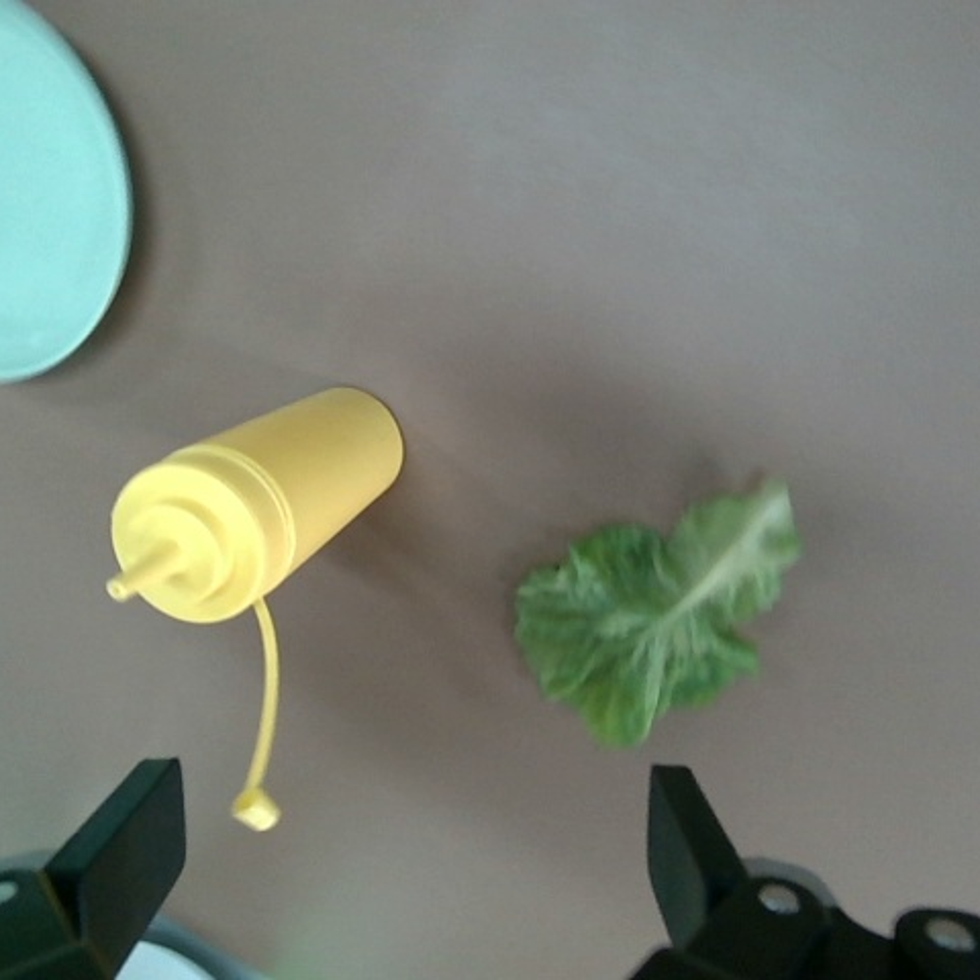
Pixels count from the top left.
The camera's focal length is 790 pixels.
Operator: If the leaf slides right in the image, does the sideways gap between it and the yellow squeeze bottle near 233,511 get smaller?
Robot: No
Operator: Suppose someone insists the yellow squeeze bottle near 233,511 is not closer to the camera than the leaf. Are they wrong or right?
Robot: Wrong
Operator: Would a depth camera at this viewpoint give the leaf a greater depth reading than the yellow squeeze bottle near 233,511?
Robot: Yes
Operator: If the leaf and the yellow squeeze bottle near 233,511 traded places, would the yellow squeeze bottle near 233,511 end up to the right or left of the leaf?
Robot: Right
